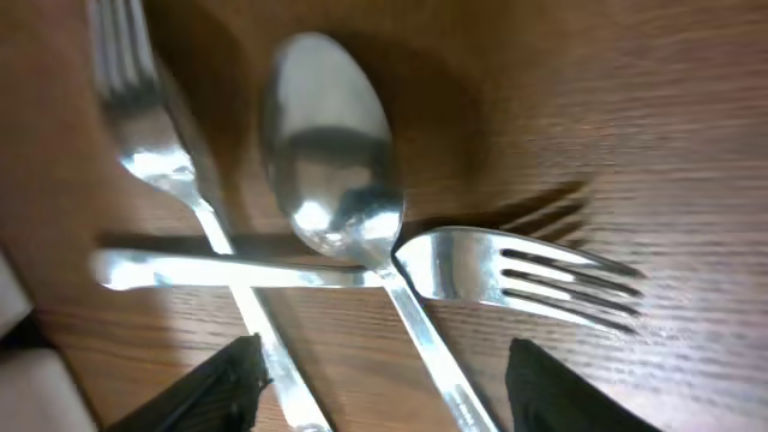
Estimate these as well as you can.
What is the current distance between the fingertips and the spoon located at 330,144? Don't use digits. six centimetres
